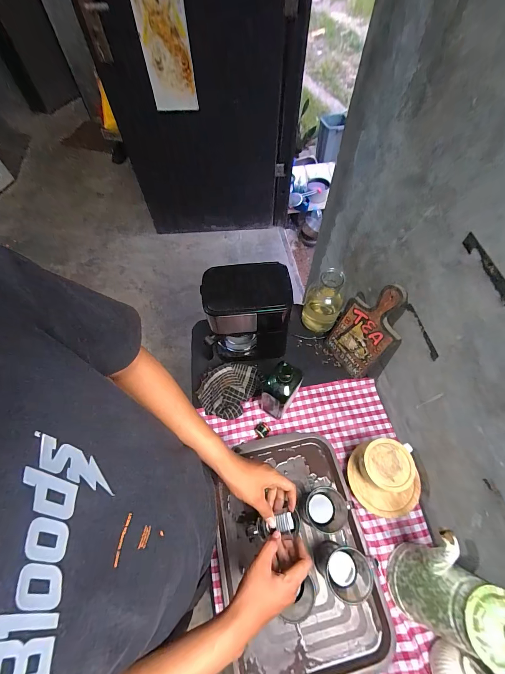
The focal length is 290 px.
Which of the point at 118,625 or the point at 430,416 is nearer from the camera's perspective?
the point at 118,625

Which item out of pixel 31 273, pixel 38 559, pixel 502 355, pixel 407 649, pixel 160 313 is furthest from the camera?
pixel 160 313

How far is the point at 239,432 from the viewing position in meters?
0.72

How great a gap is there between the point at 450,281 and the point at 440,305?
49 millimetres

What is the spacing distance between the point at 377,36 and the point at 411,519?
1.04m

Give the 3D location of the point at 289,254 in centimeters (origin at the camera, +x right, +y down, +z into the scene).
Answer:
(27.4, -60.7, 209.5)

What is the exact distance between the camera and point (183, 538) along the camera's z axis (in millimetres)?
332

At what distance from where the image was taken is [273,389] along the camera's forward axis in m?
0.61

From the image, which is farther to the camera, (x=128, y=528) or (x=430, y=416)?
(x=430, y=416)

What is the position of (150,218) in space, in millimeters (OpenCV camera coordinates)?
(-748, -867, 2096)

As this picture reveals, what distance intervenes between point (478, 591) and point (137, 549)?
508 millimetres

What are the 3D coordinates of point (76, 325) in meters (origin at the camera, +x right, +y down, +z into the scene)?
(-0.164, -0.011, 0.266)

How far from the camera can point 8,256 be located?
0.683 feet

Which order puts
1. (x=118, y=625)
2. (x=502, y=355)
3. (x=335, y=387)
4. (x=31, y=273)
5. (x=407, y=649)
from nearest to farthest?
(x=31, y=273) < (x=118, y=625) < (x=502, y=355) < (x=407, y=649) < (x=335, y=387)

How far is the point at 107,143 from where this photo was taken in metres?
2.11

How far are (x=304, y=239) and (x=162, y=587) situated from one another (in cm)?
238.6

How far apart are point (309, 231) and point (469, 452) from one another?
7.053ft

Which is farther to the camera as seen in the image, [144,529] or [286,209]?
[286,209]

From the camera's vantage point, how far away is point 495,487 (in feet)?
1.49

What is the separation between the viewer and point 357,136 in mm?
725

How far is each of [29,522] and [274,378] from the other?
0.48 meters

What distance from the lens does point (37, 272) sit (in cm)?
22.8

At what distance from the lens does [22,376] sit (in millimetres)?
195
